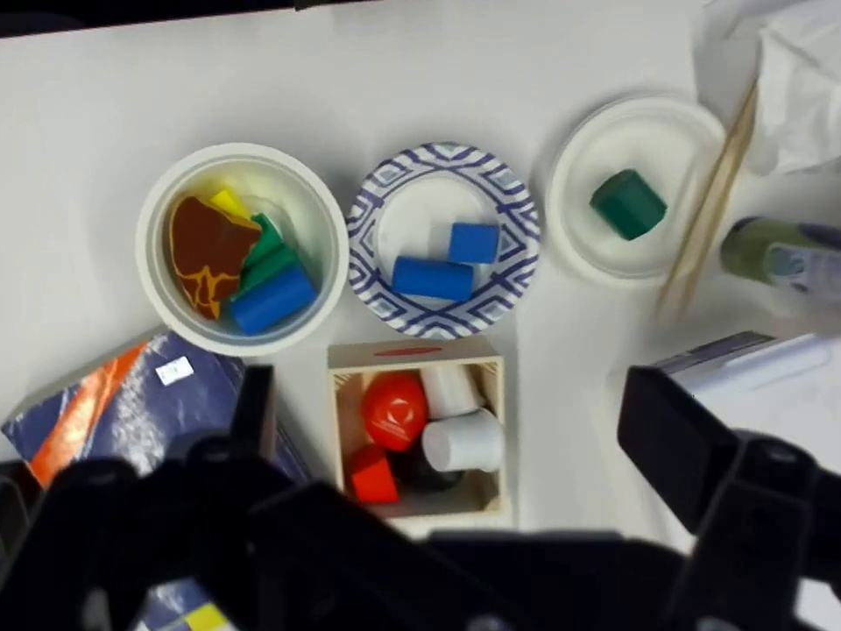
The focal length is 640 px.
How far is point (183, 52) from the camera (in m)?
0.48
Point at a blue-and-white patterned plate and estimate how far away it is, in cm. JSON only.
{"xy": [443, 185], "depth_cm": 51.9}
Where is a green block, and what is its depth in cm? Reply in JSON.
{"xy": [625, 202], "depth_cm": 48.9}
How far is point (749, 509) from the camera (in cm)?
9.3
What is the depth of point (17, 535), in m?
0.52
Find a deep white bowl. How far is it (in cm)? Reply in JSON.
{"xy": [279, 189], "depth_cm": 49.3}
